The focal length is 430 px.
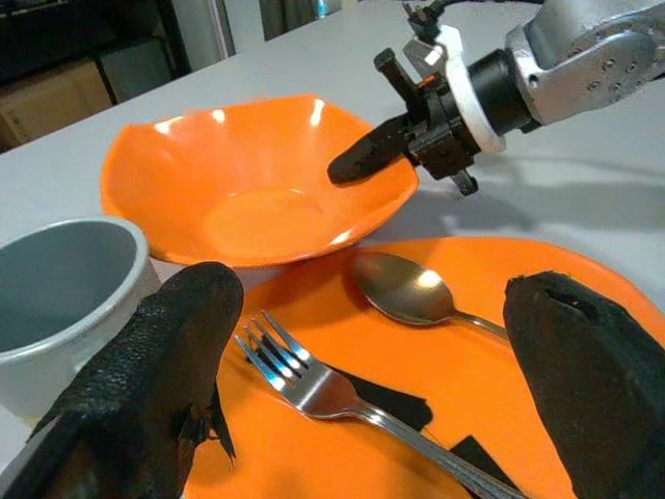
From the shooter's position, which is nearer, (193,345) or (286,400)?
(193,345)

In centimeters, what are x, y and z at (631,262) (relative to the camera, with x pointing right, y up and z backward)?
(17.8, -0.7, -25.7)

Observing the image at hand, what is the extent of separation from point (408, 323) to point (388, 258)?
1.65 inches

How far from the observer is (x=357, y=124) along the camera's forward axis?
310 mm

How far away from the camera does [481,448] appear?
0.178 metres

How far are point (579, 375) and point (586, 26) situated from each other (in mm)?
189

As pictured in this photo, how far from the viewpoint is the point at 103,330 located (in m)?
0.153

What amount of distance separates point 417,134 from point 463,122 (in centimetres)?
3.0

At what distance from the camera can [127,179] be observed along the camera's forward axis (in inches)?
10.71

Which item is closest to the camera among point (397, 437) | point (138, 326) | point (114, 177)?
point (138, 326)

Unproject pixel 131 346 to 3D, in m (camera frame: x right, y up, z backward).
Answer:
(-0.030, -0.014, -0.063)

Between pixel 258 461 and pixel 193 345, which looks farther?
pixel 258 461

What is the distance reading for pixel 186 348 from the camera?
69 millimetres

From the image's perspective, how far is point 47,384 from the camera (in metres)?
0.148

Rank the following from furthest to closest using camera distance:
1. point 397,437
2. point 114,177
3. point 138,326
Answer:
1. point 114,177
2. point 397,437
3. point 138,326

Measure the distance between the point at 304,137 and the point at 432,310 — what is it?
17.6cm

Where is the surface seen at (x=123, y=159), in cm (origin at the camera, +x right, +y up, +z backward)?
(-13.9, 6.0, -27.8)

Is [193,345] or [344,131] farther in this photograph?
[344,131]

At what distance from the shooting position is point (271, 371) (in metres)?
0.206

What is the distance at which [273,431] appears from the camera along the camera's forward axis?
19.0cm

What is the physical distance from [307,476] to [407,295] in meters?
0.105

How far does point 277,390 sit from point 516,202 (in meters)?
0.217

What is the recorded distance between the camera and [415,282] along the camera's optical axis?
24.1cm
